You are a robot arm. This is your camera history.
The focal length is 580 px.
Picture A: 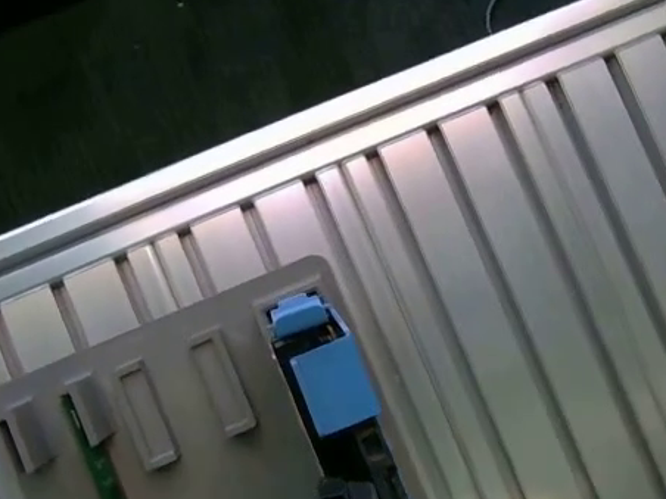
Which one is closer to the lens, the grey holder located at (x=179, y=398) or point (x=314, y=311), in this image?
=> point (x=314, y=311)
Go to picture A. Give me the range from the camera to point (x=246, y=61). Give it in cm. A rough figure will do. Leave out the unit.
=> 117
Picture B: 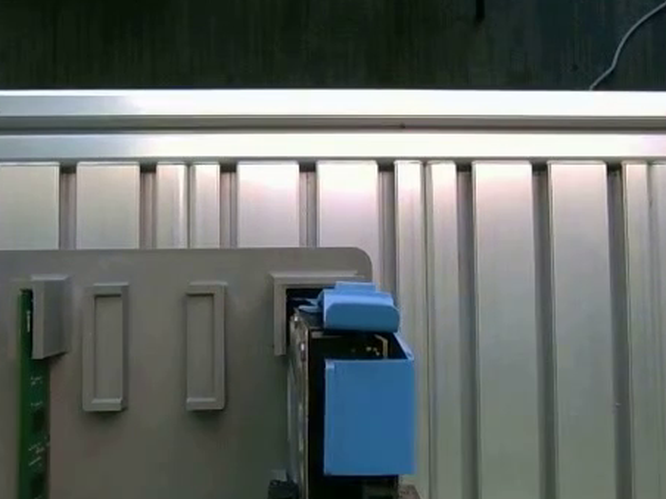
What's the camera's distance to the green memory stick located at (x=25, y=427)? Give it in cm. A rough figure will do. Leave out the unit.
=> 24
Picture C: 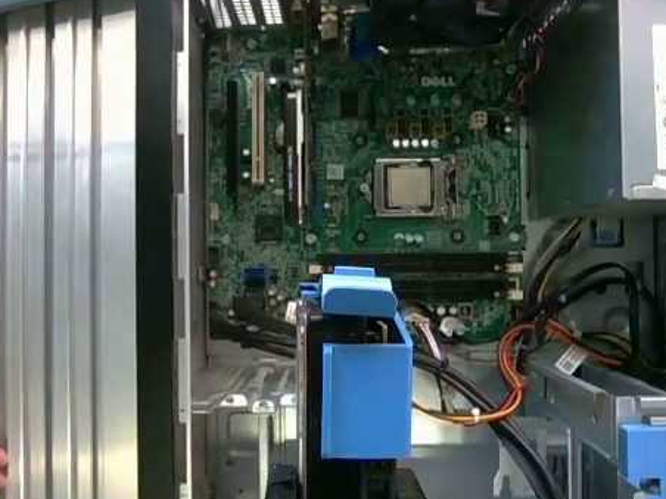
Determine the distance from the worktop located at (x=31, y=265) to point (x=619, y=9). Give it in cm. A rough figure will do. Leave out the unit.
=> 45
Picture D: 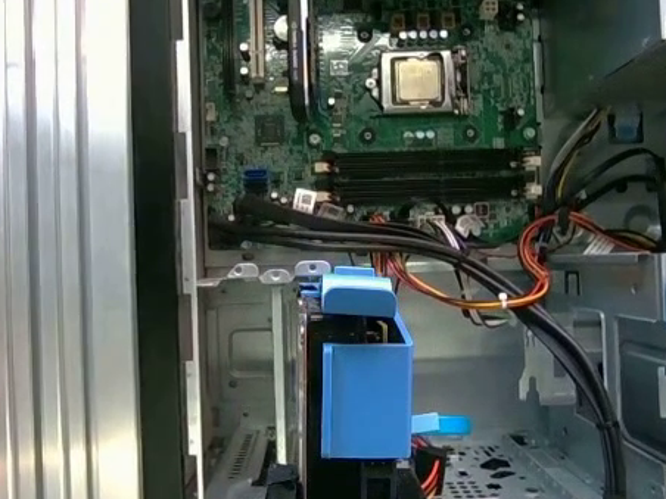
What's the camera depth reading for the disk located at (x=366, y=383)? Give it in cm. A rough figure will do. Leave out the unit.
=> 13
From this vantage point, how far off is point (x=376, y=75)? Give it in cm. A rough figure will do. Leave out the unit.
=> 43
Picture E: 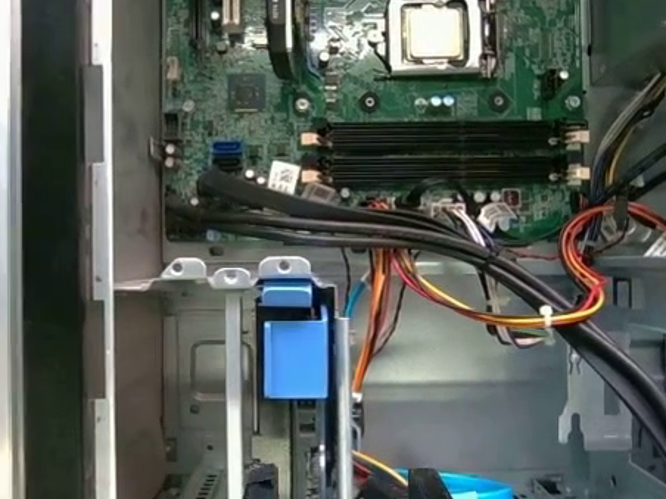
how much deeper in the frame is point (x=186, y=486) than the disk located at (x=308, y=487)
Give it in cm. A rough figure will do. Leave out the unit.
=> 11
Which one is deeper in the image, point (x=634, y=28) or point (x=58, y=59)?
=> point (x=634, y=28)
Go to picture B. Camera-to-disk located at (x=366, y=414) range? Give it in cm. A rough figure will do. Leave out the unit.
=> 13
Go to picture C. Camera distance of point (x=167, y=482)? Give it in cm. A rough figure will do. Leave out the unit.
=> 29
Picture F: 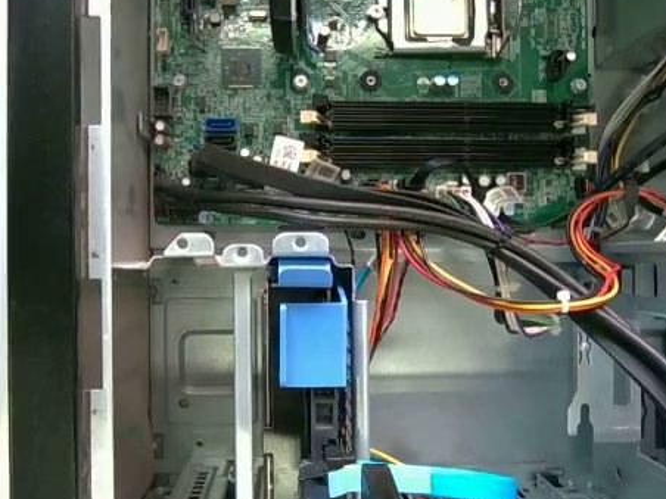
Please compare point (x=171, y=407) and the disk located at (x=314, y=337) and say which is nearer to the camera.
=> disk located at (x=314, y=337)
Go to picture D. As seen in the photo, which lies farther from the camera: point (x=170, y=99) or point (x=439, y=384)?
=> point (x=439, y=384)
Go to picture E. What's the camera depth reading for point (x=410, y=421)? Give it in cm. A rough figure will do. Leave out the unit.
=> 35
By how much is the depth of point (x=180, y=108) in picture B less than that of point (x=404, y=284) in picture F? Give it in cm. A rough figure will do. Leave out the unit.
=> 6
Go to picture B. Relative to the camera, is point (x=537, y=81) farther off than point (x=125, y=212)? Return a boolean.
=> true
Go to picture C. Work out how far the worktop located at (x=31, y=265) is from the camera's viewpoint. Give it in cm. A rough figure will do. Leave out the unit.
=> 47
